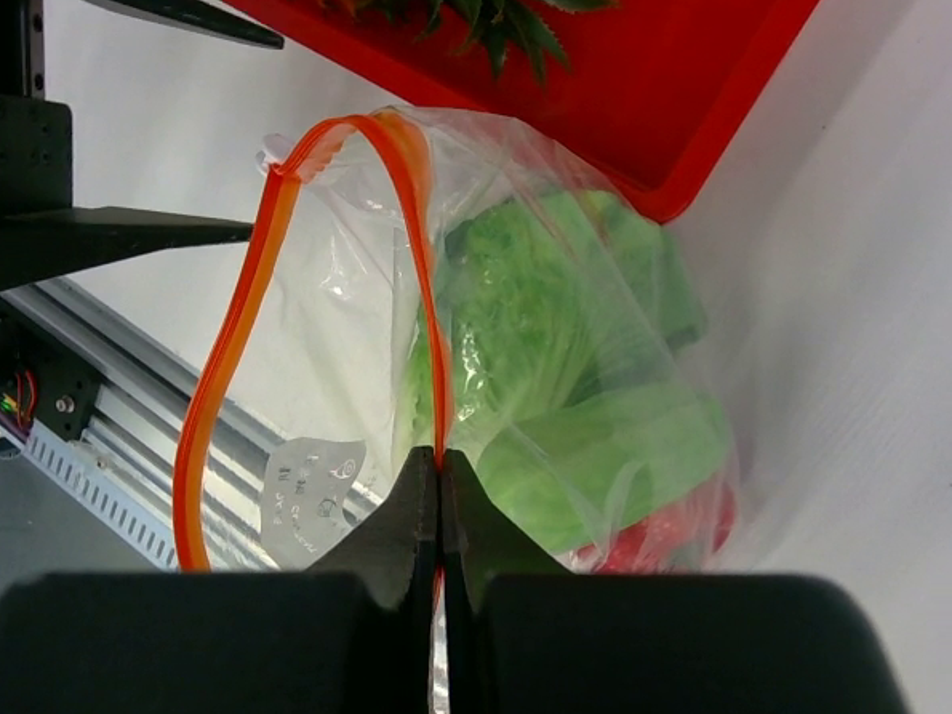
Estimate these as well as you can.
range to the pineapple (centimeters) ... 27.2
TCP lateral offset to the pineapple (centimeters; count left as positive) ... -2.5
